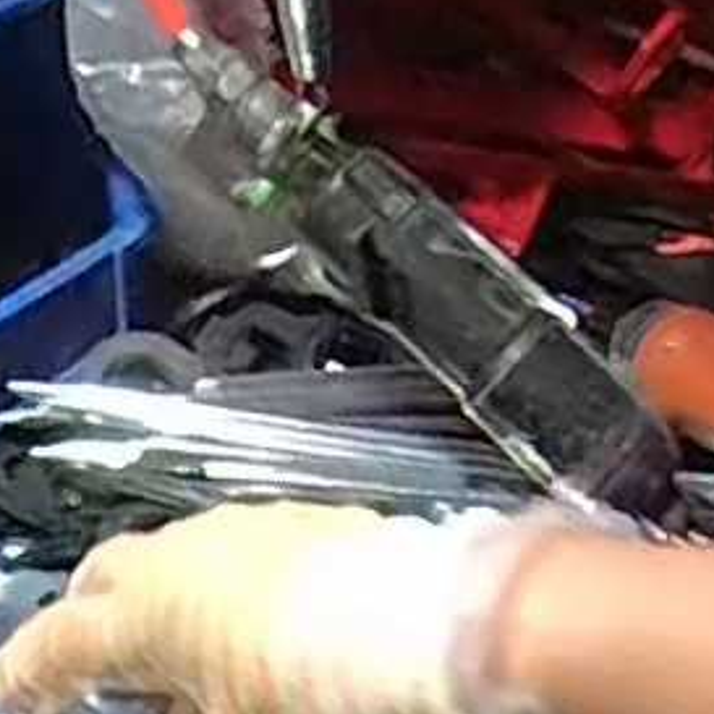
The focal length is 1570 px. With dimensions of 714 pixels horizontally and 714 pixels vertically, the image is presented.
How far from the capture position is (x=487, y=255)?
0.50 m

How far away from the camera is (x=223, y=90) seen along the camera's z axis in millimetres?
500

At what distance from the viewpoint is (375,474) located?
1.766 feet

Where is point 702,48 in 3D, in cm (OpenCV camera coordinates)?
(16.8, -15.0, 77.9)

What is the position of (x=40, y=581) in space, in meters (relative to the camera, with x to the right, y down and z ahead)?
(-0.105, 0.074, 0.513)

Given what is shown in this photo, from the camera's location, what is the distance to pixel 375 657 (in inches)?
14.01

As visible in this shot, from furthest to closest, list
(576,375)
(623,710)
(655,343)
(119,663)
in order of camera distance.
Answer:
(655,343), (576,375), (119,663), (623,710)

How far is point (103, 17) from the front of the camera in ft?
1.86

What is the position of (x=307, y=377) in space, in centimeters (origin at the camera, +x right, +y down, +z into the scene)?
(-1.9, 0.8, 60.7)

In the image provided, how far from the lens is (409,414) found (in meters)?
0.57

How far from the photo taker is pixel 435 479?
0.53 meters

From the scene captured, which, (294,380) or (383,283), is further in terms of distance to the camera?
(294,380)

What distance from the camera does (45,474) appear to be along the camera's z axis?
1.864 feet

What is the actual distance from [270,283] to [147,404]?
80mm

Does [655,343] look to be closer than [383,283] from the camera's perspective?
No

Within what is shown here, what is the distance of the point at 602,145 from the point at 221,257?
223 mm

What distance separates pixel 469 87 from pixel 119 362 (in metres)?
0.26

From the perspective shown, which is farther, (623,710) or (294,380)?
(294,380)

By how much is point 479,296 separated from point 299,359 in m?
0.16

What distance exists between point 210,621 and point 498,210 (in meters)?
0.35

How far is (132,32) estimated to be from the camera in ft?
1.86

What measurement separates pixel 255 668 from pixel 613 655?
8.6 cm

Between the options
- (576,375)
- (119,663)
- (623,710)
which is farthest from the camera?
(576,375)
